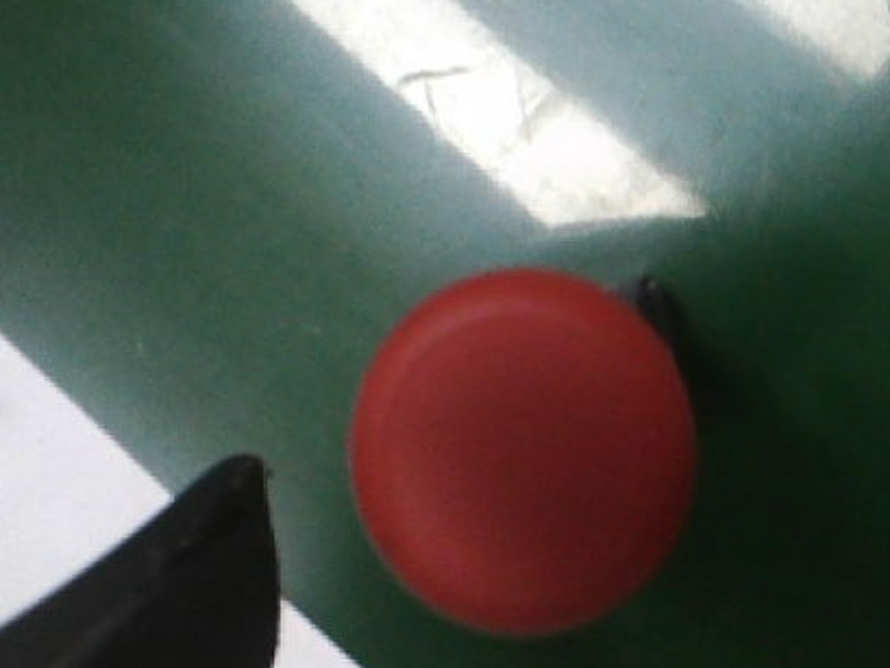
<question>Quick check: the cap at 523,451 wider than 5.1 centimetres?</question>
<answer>nope</answer>
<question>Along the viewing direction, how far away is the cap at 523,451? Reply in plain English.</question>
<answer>Estimated at 10.8 centimetres.</answer>
